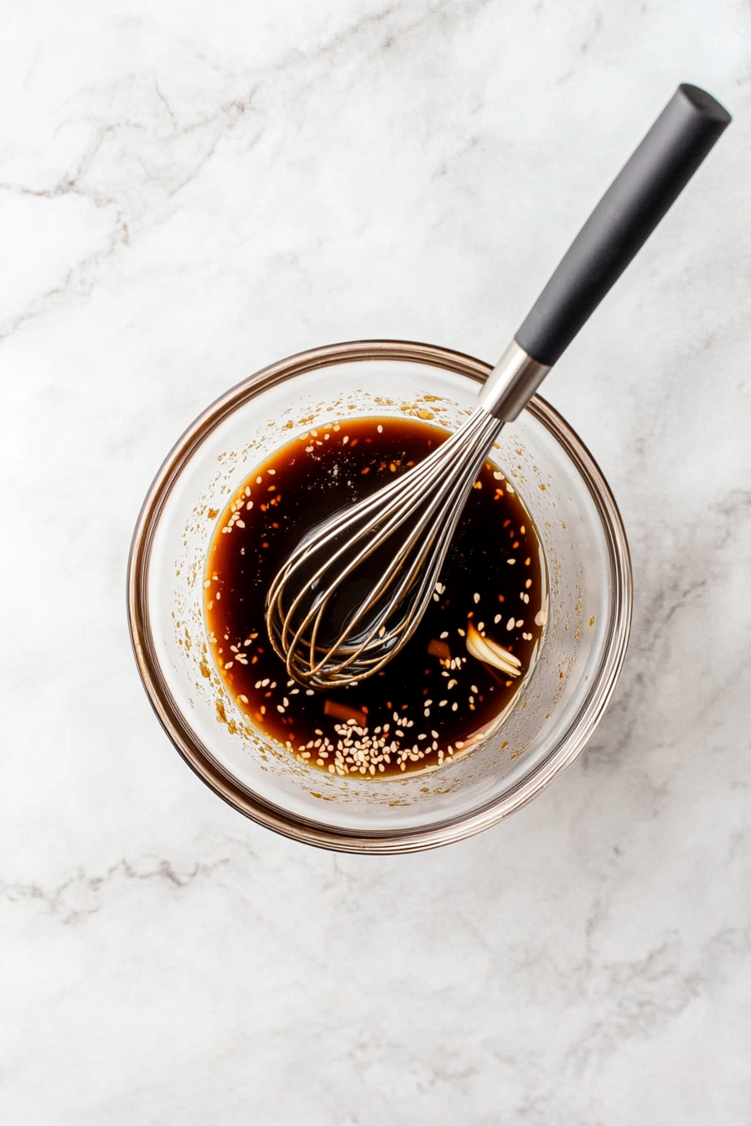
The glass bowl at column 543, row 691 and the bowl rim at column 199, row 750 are 14 cm apart.
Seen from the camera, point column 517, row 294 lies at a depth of 48 cm.
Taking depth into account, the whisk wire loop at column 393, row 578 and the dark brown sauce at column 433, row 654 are 4 cm apart.
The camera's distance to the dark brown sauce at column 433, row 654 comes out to 45 cm.
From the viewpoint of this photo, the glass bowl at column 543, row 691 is 45 cm away.
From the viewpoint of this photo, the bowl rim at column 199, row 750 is 43 cm away.
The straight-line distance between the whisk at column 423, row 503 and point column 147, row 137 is 20 cm.
